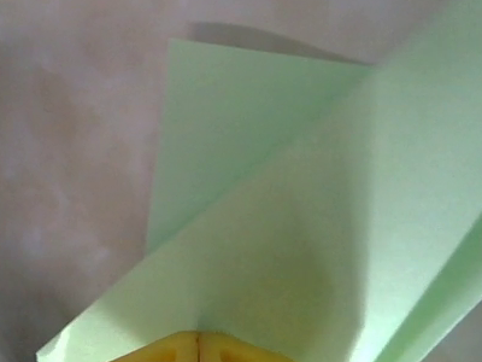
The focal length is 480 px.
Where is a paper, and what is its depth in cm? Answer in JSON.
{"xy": [312, 260], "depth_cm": 7.9}
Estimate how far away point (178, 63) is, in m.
0.102
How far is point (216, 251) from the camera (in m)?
0.091
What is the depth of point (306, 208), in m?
0.079
